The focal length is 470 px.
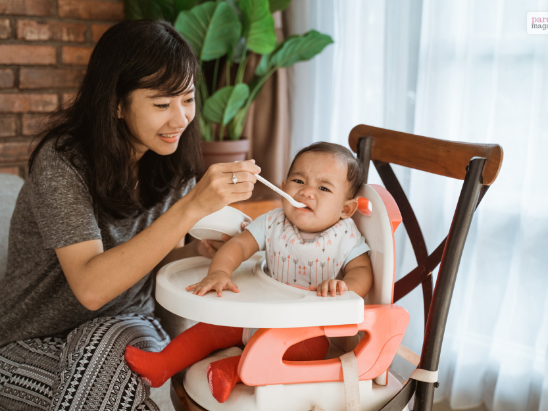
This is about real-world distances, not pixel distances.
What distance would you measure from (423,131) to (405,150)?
0.50 metres

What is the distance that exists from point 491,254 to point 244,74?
123 cm

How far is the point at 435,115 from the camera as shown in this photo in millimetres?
1465

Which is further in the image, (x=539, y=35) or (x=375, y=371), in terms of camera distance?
(x=539, y=35)

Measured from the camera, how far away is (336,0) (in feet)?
5.80

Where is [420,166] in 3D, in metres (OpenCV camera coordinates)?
(0.32, -0.09, 1.01)

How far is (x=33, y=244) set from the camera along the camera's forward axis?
112 cm

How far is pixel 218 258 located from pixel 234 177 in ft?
0.61

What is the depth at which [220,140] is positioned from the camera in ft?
6.06

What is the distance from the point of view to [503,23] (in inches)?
50.8

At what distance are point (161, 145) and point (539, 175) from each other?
101cm

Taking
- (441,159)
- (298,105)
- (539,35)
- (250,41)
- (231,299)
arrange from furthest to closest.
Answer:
1. (298,105)
2. (250,41)
3. (539,35)
4. (441,159)
5. (231,299)

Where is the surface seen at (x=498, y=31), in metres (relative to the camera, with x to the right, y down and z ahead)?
(0.62, -0.48, 1.30)

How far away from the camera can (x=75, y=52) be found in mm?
2020

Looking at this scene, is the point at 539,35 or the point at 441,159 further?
the point at 539,35

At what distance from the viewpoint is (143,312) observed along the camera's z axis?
1244 millimetres

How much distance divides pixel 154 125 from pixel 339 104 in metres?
0.96

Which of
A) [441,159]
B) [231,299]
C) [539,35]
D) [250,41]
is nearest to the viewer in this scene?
[231,299]

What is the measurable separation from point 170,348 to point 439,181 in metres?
1.00

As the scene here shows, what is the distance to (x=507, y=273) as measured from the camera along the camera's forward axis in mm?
1386

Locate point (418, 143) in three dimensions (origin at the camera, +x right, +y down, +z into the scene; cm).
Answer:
(31, -13, 101)

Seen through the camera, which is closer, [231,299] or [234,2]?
[231,299]

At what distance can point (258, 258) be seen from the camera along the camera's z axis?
1.06 meters
